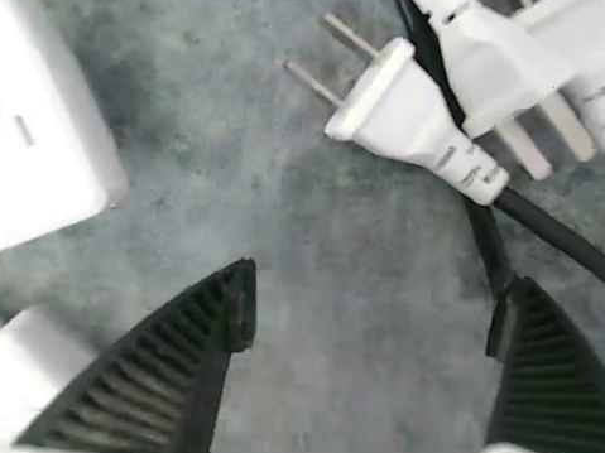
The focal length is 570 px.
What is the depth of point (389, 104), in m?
0.118
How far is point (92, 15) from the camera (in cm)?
12.1
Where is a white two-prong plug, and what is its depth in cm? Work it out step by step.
Position in the image: (394, 112)
Edge pixels: (381, 156), (421, 68)
Size in pixels = √((421 - 381)² + (156 - 68)²) = 97 px
True size ≈ 2.0 cm
Depth = focal length × true size / size in pixels = 570 × 2.0 / 97 = 11.8 cm
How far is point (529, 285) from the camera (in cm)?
11.7
